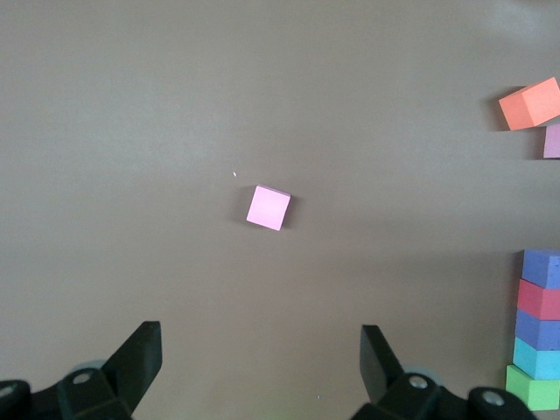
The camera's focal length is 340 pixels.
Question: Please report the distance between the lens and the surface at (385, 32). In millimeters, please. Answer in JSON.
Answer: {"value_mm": 609}

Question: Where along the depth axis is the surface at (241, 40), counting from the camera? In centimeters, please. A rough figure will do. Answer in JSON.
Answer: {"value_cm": 60}

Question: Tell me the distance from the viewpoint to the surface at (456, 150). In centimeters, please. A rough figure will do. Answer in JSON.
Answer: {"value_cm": 64}

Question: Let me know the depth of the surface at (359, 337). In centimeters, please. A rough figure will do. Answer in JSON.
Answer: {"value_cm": 68}

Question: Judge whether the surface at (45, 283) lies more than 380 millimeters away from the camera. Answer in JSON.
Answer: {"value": true}

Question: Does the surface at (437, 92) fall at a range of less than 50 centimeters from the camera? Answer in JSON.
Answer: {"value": false}

